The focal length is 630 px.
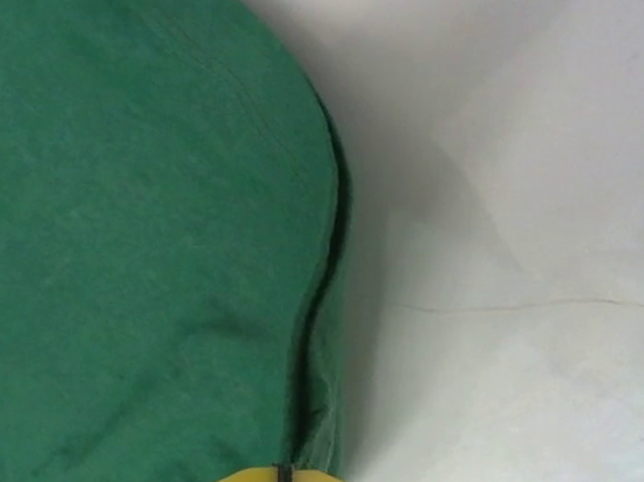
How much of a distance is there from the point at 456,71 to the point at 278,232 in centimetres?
6.5

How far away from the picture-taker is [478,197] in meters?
0.15

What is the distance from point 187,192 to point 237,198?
2.0 cm

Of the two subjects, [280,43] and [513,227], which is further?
[280,43]

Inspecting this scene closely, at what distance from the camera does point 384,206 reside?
16.8 cm

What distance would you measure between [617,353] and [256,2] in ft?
0.43

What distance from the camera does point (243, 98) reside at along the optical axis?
0.18 m

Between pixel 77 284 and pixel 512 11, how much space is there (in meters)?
0.17

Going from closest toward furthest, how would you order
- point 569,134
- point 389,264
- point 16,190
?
1. point 569,134
2. point 389,264
3. point 16,190

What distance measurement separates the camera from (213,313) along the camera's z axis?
196mm

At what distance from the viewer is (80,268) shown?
0.23 meters

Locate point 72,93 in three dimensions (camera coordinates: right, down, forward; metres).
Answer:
(-0.086, -0.051, 0.215)

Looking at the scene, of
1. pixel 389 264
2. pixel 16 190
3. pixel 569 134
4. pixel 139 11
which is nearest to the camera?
pixel 569 134

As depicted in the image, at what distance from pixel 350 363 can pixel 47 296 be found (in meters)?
0.13

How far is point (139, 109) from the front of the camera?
204 mm

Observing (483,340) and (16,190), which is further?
(16,190)

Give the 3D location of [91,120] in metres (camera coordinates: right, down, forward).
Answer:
(-0.080, -0.042, 0.215)

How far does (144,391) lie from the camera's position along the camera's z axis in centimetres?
21.5

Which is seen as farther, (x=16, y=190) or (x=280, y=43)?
(x=16, y=190)

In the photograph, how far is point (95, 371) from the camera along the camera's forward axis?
229mm

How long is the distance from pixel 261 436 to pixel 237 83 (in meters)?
0.11

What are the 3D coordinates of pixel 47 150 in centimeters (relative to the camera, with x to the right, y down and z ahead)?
(-9.9, -3.3, 22.3)

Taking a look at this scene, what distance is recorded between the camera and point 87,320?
229 mm
